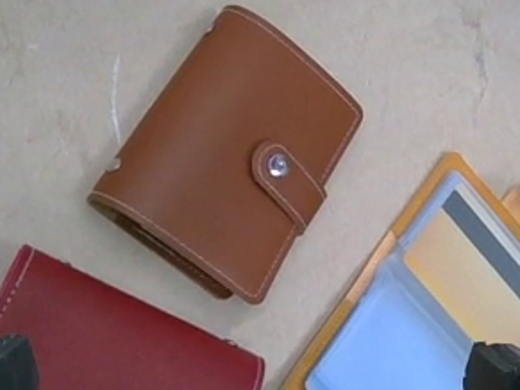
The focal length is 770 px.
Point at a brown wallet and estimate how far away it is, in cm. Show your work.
Position in the image: (211, 188)
Opposite edges: (157, 97), (316, 213)
Size in the image = √((316 - 157)² + (213 - 97)²) = 197 px
True size ≈ 8.0 cm
Distance from the camera = focal length · true size / size in the image = 770 · 8.0 / 197 = 31.3 cm
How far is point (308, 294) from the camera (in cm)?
34.2
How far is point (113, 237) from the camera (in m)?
0.304
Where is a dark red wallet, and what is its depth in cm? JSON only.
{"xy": [147, 389], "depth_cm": 28.0}
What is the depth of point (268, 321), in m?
0.331
